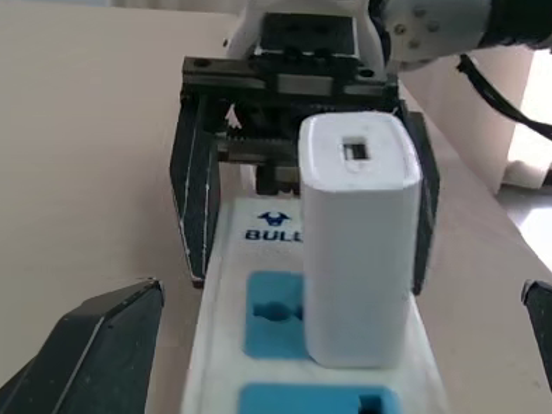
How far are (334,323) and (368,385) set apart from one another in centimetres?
1.5

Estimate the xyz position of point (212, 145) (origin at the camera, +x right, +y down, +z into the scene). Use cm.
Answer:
(-2.2, -2.1, 19.7)

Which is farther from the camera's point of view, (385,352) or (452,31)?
(452,31)

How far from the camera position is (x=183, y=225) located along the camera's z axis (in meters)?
0.168

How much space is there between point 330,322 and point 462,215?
16.1 centimetres

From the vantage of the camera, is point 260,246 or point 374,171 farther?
point 260,246

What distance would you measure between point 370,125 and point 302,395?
2.34 inches

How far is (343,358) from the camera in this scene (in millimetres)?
119

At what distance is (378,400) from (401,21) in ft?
0.701

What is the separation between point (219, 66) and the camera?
0.202 m

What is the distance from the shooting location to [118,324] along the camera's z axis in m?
0.080

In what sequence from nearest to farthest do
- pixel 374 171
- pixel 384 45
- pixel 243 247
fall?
pixel 374 171 → pixel 243 247 → pixel 384 45

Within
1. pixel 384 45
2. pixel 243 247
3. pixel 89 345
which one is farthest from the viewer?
pixel 384 45

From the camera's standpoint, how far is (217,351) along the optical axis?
0.123 metres

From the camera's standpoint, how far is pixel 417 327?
13.3cm

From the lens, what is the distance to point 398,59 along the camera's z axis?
295 millimetres

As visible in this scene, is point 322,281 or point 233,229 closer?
point 322,281

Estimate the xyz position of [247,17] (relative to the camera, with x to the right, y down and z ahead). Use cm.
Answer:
(-1.0, -6.8, 20.6)

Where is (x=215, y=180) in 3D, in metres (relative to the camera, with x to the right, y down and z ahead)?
(-0.021, -0.009, 0.192)

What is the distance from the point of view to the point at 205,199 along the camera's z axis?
0.173 m

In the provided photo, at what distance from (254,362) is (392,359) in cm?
3.0

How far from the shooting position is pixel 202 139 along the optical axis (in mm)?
192
